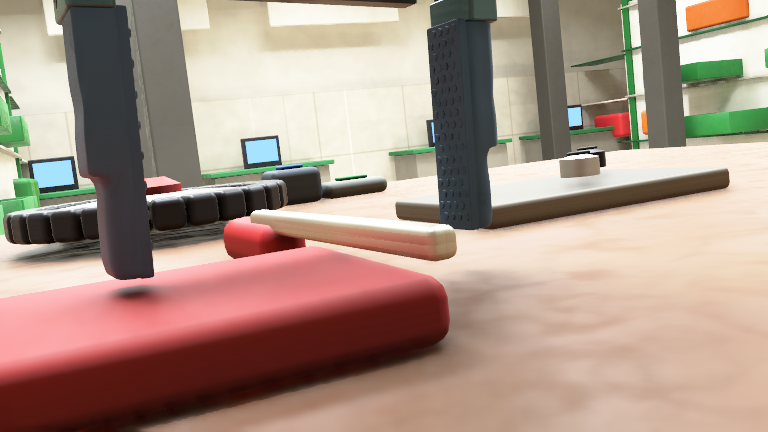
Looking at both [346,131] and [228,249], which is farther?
[346,131]

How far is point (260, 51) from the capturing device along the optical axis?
8.73m

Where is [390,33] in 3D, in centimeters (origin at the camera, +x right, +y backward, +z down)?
(8.6, -941.0, -241.1)

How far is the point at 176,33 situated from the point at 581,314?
4.72m

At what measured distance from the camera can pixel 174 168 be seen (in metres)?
4.58

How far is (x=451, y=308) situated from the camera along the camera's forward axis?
0.706 ft

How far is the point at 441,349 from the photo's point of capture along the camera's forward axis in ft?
0.57

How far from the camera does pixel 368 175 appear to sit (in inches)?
355.38

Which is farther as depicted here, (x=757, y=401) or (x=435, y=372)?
(x=435, y=372)

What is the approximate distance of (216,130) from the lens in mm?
8241

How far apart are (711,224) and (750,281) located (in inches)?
4.62

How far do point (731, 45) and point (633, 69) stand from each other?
1522 millimetres

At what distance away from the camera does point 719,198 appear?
1.322 ft

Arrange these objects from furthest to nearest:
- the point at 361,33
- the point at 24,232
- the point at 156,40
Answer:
the point at 361,33 > the point at 156,40 > the point at 24,232

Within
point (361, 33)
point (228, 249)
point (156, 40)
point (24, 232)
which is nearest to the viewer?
point (228, 249)

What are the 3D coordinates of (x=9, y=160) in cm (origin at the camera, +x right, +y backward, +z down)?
(-308.0, -585.6, -45.6)

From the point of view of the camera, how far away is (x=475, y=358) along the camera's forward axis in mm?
164

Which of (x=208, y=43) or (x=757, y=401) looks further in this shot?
(x=208, y=43)

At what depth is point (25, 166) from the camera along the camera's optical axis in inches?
293.97

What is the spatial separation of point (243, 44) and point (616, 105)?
552.2cm

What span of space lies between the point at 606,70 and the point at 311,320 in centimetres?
1103.2

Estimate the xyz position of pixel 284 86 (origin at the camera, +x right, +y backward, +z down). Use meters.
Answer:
(-1.239, -8.868, -1.612)

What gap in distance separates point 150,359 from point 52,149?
8.22 meters
